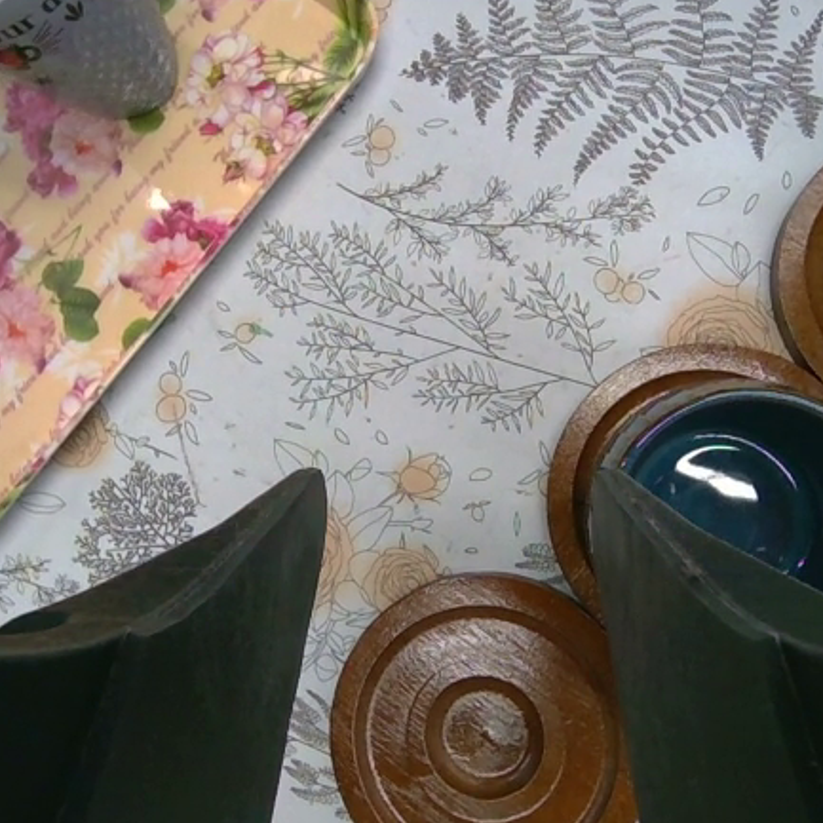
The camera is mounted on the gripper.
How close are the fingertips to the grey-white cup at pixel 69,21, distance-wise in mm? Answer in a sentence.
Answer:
The grey-white cup at pixel 69,21 is located 206 millimetres from the end effector's fingertips.
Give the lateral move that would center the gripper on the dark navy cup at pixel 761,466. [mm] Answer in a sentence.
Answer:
The side offset from the fingertips to the dark navy cup at pixel 761,466 works out to 97 millimetres right.
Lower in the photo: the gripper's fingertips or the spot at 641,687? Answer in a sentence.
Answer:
The spot at 641,687 is lower in the photo.
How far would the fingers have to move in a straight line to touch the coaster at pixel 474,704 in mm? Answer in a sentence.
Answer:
Measured from the fingertips, the coaster at pixel 474,704 is 140 millimetres away.
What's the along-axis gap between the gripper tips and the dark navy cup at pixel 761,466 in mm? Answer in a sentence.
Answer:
Counting only the direction the gripper points, the dark navy cup at pixel 761,466 is ahead of the jaw tips by 56 millimetres.
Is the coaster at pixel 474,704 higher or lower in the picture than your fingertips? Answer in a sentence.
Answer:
The coaster at pixel 474,704 is lower in the picture.
